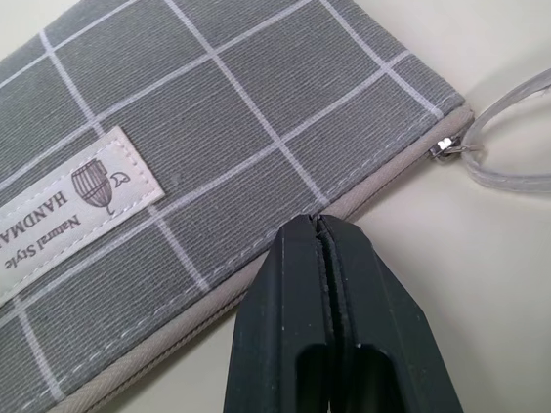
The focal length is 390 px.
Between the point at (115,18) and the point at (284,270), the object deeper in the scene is the point at (115,18).
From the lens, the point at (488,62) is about 11cm away.
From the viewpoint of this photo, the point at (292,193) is 10cm away.
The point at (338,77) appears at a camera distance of 11cm.
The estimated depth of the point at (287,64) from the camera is 11cm.
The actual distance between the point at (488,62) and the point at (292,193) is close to 7cm.
